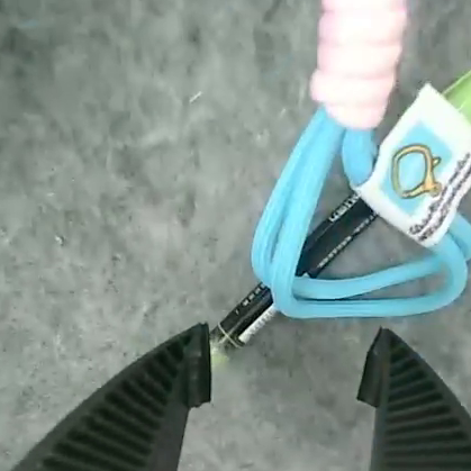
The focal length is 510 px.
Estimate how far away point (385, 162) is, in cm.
13.7
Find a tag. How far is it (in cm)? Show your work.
Pixel: (433, 157)
Endpoints: (391, 222), (462, 115)
Apparent size = sqrt((462 - 391)^2 + (222 - 115)^2) = 128 px
Real size: about 3.5 cm
Distance from the camera = focal length * real size / apparent size = 510 * 3.5 / 128 = 13.9 cm
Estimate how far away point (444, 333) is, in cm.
16.4
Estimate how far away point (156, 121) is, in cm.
15.1
